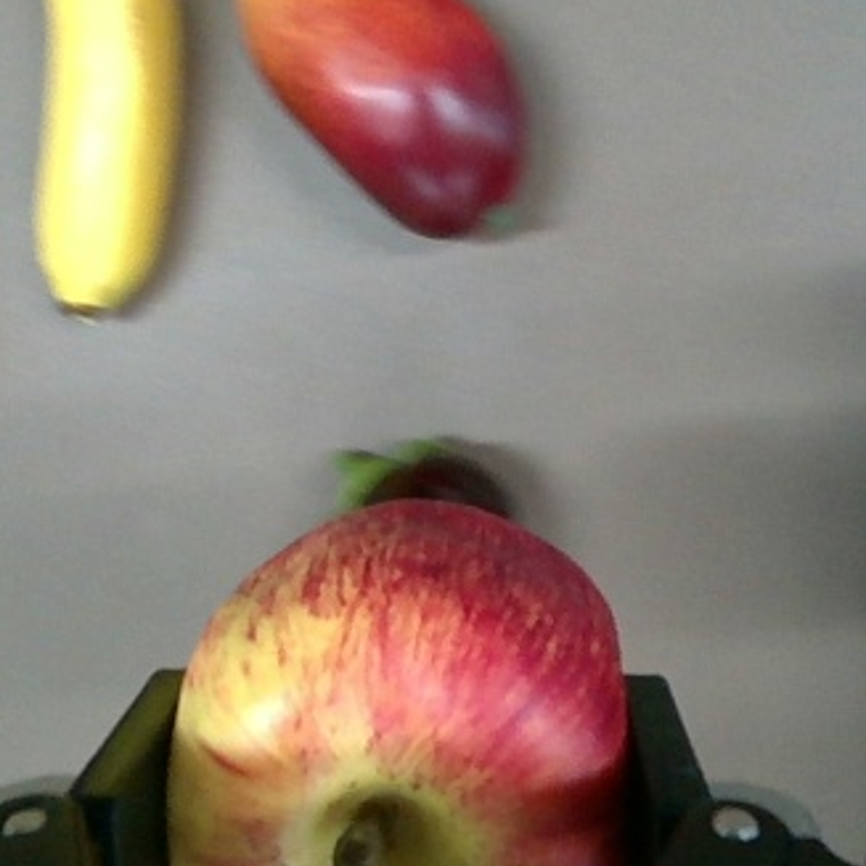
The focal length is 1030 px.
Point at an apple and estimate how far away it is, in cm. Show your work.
Location: (401, 750)
Edges: (173, 744), (626, 744)
Size in pixels = 626 - 173 = 453 px
True size ~ 6.1 cm
Depth = focal length * true size / size in pixels = 1030 * 6.1 / 453 = 13.9 cm
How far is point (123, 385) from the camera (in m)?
0.38
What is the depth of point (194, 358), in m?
0.37
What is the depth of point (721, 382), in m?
0.35
